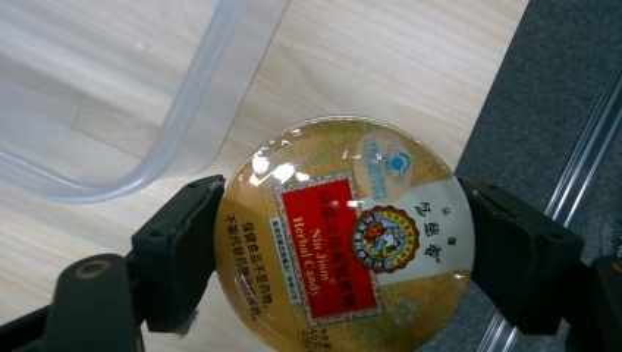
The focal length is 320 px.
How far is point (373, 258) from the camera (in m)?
0.07
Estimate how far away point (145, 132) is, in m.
0.21
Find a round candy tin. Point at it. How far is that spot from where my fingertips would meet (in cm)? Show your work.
Where the fingertips would meet: at (335, 194), depth: about 11.2 cm
Round candy tin: at (346, 239), depth: about 7.4 cm
Forward = object depth - fingertip depth = 7.4 - 11.2 = -3.8 cm
Right of the fingertips: about 0.0 cm
Down from the fingertips: about 0.8 cm
Straight-line distance = sqrt(forward^2 + right^2 + down^2) = sqrt((-3.8)^2 + 0.0^2 + 0.8^2) = 3.9 cm
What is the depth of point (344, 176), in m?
0.07
